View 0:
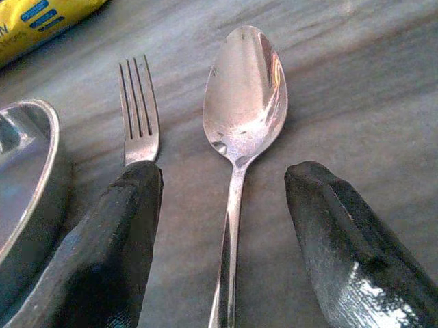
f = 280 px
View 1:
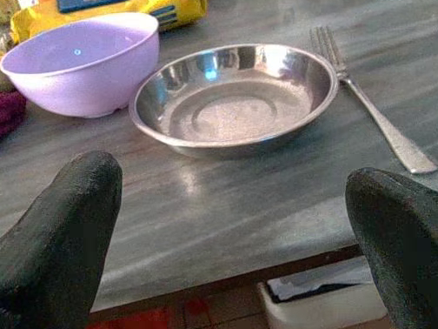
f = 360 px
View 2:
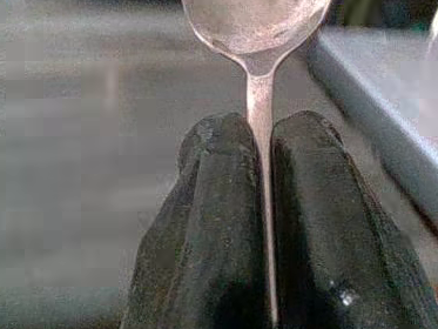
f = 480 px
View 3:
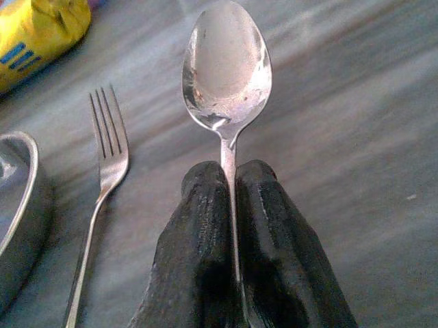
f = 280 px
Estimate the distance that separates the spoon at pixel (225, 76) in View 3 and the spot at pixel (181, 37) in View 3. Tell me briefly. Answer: That's roughly 10.4 cm.
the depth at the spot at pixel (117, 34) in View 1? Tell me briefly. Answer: It's roughly 34.0 cm from the lens.
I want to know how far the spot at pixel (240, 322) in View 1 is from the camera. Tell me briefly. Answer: About 88.0 cm.
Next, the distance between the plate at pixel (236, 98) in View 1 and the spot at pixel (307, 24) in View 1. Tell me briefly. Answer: Just about 18.6 cm.
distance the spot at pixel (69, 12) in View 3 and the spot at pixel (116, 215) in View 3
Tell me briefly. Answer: It's about 29.2 cm.
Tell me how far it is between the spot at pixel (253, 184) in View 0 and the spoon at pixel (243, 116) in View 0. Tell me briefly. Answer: That's roughly 3.3 cm.
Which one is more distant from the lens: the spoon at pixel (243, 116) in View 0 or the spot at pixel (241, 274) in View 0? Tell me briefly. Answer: Farther: the spoon at pixel (243, 116) in View 0
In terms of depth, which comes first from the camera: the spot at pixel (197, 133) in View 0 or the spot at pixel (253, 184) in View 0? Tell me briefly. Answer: The spot at pixel (253, 184) in View 0, it seems.
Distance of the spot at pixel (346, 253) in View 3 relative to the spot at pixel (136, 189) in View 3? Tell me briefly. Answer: The distance is about 9.6 cm.
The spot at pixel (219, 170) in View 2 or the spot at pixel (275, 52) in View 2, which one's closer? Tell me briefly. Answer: Should be the spot at pixel (219, 170) in View 2.
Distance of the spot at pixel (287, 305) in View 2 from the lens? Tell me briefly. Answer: The spot at pixel (287, 305) in View 2 sits about 7.0 cm away.
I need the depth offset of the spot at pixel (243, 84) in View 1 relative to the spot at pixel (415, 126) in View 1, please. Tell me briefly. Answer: It's 6.5 cm farther away.
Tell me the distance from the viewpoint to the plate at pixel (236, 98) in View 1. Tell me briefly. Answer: The camera is 29.3 cm from the plate at pixel (236, 98) in View 1.
